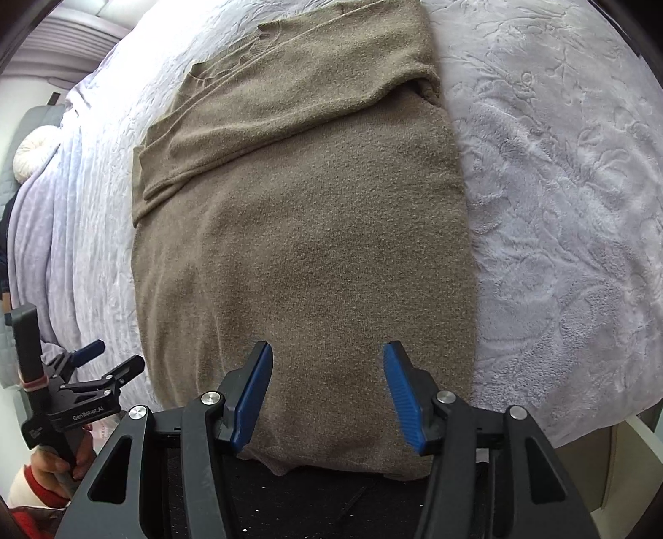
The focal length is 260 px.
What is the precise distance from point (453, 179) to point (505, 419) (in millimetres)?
111

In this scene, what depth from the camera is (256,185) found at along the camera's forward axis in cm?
17.1

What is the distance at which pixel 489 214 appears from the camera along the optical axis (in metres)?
0.114

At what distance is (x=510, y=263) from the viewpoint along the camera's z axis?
0.358ft

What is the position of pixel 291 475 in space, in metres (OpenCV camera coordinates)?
(-0.035, 0.184, 0.175)

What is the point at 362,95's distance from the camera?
13.3cm

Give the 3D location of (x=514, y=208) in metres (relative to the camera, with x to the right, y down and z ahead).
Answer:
(0.095, -0.033, 0.107)

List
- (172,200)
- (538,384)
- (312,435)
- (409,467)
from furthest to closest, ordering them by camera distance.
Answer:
(172,200)
(312,435)
(409,467)
(538,384)

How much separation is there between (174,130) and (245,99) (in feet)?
0.376

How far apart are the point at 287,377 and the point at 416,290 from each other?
3.87 inches

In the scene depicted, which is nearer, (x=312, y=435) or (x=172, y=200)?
(x=312, y=435)

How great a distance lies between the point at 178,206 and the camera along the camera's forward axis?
215mm

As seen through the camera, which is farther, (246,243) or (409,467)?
(246,243)

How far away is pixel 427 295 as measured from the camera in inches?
4.90

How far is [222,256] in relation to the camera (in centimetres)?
18.0

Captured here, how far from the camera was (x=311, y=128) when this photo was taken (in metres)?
0.156

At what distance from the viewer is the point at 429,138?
0.120 metres

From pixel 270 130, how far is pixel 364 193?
0.085m

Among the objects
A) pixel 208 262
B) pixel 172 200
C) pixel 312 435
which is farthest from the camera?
pixel 172 200

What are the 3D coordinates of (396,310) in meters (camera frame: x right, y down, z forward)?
(0.034, 0.021, 0.130)

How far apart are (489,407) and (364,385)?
0.248ft

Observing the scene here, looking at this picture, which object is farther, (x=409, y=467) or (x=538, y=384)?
(x=409, y=467)

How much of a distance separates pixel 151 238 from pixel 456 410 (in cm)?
30.9
